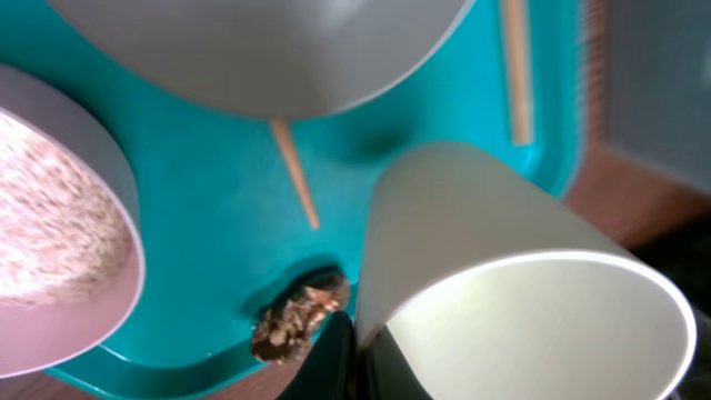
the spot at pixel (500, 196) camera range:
0.096 metres.
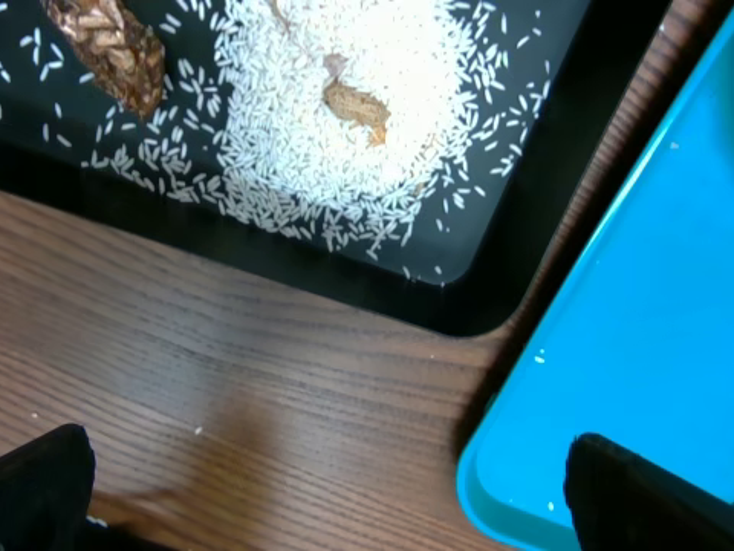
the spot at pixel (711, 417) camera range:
0.285 metres.
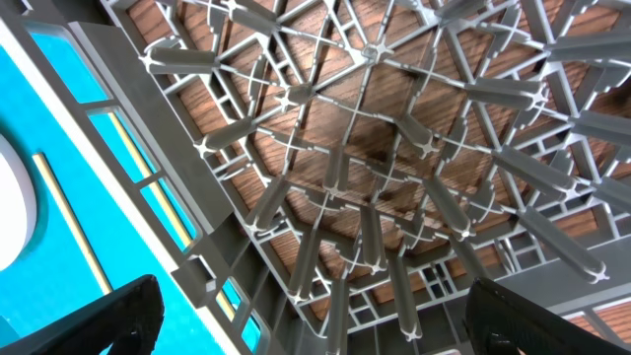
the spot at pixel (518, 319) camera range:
0.072 metres.
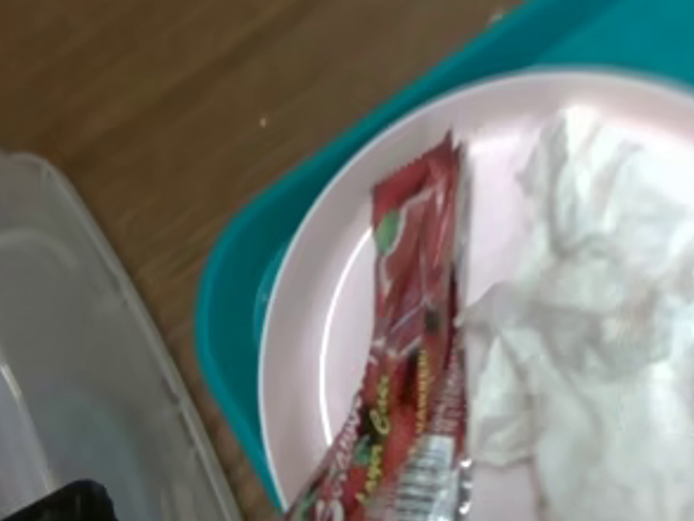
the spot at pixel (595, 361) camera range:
0.222 metres.
